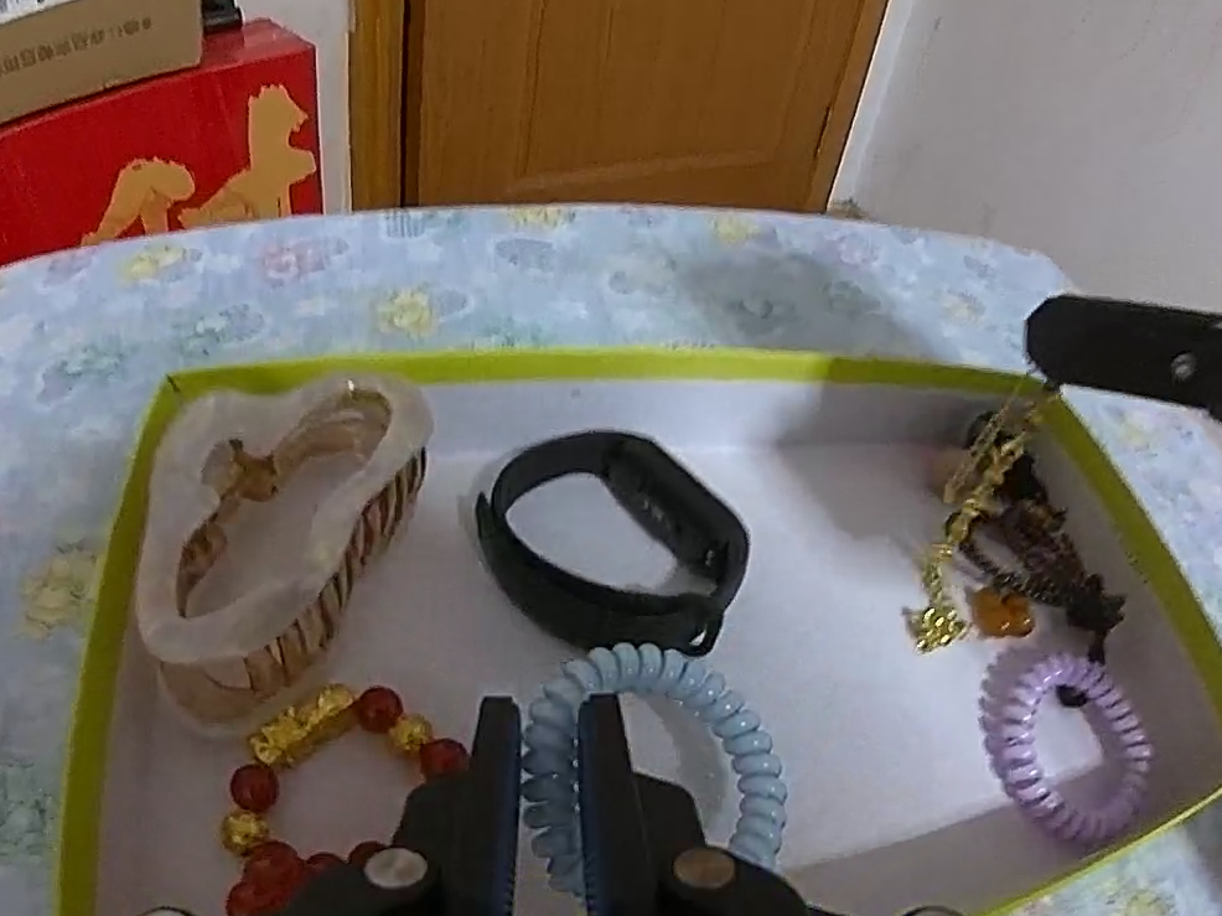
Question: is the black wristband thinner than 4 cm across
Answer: no

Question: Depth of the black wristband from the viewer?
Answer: 18.8 cm

